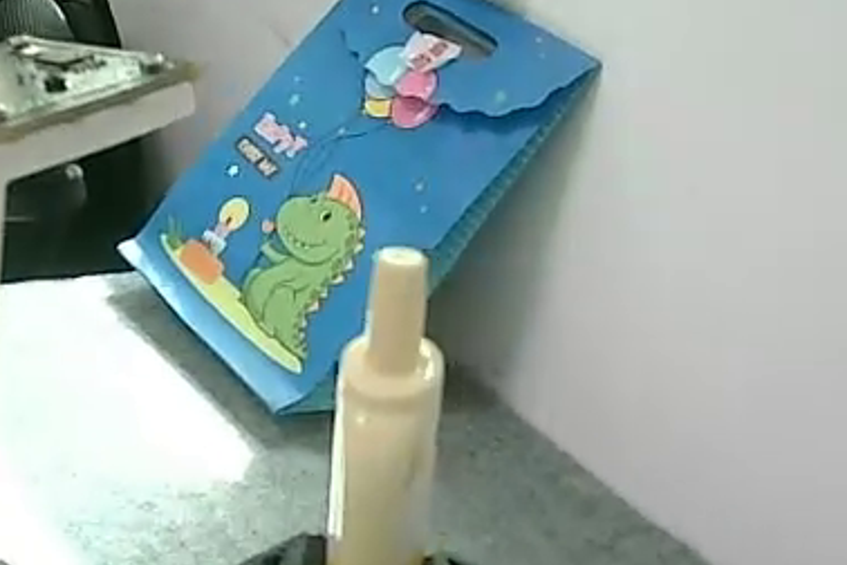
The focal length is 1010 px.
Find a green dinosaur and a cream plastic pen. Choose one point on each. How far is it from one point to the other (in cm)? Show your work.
Green dinosaur: pixel (301, 272), depth ≈ 62.2 cm
Cream plastic pen: pixel (377, 487), depth ≈ 11.3 cm
Difference in the image plane ≈ 10.9 cm
Depth difference = 62.2 - 11.3 = 50.9 cm
Total distance = √(difference in the image plane² + depth difference²) = √(10.9² + 50.9²) = 52.1 cm
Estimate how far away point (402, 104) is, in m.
0.63
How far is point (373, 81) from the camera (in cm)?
64.3
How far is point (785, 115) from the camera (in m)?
0.49
